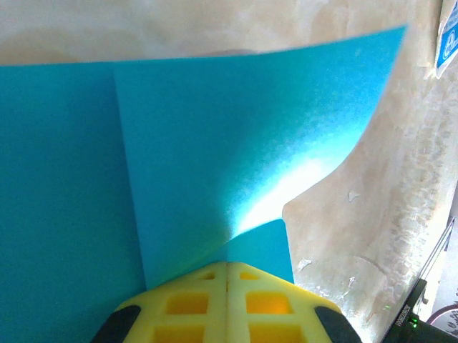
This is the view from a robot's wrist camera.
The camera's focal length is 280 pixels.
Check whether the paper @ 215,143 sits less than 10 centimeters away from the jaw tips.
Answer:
yep
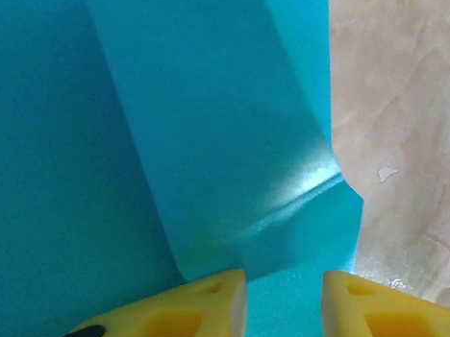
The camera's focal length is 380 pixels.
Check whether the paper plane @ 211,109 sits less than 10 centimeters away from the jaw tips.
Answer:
yep
